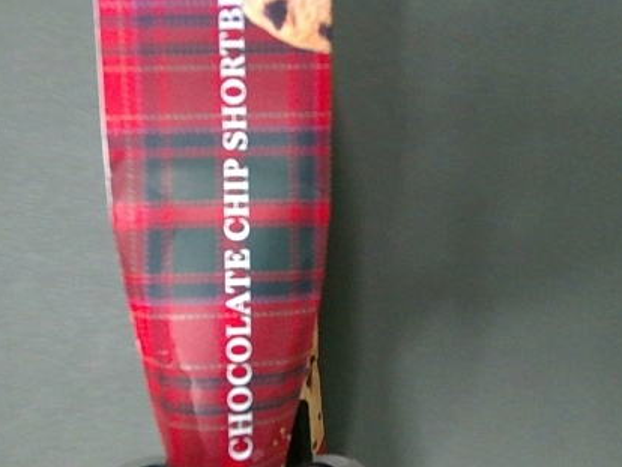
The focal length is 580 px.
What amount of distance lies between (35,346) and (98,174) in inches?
2.50

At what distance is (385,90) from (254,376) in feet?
0.37

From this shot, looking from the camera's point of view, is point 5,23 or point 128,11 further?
point 5,23

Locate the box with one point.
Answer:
(229, 198)

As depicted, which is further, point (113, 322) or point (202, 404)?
point (113, 322)

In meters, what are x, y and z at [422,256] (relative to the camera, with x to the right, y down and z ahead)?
(0.036, 0.007, 0.192)

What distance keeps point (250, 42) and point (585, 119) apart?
0.13 meters

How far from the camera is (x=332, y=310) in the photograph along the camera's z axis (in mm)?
194

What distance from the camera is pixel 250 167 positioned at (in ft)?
0.32

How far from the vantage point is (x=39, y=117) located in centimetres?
18.3

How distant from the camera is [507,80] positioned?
0.18m

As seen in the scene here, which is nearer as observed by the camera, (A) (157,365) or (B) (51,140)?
(A) (157,365)

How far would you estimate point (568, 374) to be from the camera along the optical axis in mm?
199

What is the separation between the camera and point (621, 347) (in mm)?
198

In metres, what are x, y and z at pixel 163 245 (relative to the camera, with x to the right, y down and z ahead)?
(-0.025, 0.002, 0.098)

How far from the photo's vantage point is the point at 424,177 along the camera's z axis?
0.19 meters

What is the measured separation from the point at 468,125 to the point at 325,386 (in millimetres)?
98

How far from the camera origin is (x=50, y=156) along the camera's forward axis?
0.18m
